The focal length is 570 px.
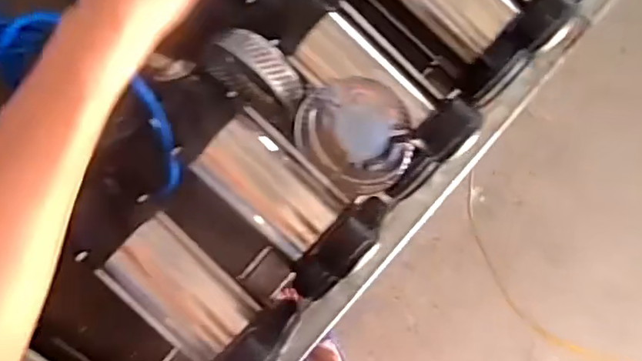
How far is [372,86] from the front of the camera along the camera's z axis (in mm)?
547

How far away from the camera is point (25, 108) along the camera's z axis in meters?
0.359

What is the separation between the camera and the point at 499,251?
56.66 inches

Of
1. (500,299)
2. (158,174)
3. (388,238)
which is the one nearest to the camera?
(158,174)

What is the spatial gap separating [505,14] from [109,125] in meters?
0.391

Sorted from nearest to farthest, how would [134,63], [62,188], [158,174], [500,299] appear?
[62,188] < [134,63] < [158,174] < [500,299]

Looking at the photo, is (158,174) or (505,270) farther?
(505,270)

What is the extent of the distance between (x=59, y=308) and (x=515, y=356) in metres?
1.063

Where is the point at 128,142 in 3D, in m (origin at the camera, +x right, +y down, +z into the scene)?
(-0.182, -0.035, 0.560)

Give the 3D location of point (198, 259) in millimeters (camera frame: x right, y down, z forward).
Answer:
(-114, 75, 540)

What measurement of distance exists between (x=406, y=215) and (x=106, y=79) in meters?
0.360

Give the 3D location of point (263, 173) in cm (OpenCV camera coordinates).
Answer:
(-5.4, -0.5, 55.1)

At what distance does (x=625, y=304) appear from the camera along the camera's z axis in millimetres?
1398

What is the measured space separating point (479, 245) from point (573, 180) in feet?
1.103

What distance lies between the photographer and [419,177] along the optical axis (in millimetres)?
546

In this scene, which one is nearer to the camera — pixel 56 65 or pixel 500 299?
pixel 56 65

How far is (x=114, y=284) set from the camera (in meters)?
0.531

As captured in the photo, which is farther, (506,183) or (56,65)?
(506,183)

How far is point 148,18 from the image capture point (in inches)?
15.71

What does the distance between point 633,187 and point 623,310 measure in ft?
1.215

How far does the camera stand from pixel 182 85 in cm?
54.3

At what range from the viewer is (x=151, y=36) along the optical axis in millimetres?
403

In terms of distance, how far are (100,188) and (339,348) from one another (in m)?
1.016
